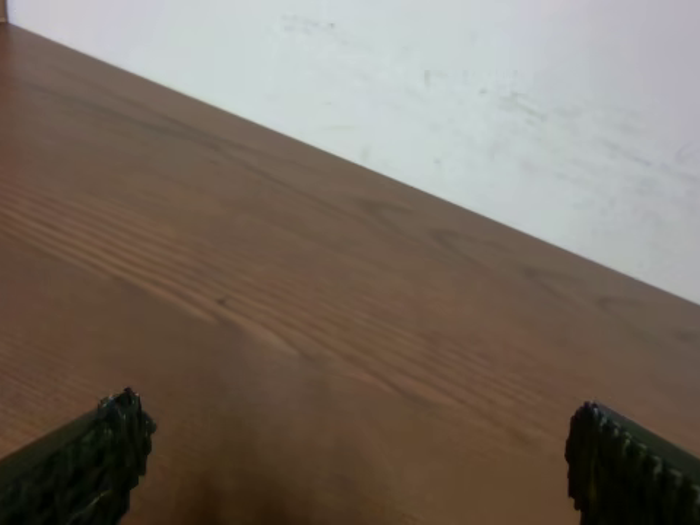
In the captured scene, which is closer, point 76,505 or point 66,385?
point 76,505

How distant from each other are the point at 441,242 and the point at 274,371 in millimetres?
272

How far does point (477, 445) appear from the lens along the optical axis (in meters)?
0.314

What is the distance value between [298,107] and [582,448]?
551mm

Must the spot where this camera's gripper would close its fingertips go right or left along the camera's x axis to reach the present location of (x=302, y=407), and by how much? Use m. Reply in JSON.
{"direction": "left", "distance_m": 0.030}

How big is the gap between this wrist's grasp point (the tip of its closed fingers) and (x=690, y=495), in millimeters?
56

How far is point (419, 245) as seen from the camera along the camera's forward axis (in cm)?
49.9

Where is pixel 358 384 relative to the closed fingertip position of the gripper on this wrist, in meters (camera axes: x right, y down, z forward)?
(0.005, 0.049, 0.227)

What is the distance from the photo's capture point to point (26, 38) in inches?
23.07

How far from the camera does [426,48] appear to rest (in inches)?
20.64

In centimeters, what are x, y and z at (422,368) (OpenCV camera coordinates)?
(5.4, 7.9, 35.5)

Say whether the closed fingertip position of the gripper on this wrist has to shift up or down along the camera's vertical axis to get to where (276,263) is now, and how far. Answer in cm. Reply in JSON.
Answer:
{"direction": "up", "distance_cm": 3.3}

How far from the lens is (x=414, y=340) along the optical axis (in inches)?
14.89

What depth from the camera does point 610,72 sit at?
501mm

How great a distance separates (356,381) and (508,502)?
0.393 ft

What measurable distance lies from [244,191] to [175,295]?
0.550 ft

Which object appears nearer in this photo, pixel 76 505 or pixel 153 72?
pixel 76 505

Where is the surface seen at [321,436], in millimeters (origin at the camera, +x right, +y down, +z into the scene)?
(-17, 104, 282)

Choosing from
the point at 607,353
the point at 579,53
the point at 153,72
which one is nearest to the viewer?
the point at 607,353

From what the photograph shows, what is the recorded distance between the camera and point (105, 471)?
89 millimetres

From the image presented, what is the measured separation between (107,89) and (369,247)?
0.362 metres

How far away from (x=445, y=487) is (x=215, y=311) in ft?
0.619

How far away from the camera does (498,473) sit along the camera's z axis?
0.993 ft

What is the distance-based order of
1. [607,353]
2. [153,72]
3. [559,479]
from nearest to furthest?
[559,479]
[607,353]
[153,72]

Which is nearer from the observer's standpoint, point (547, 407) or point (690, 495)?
point (690, 495)

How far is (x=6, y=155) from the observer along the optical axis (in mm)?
393

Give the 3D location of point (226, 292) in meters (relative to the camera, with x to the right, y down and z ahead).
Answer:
(-0.091, 0.022, 0.351)
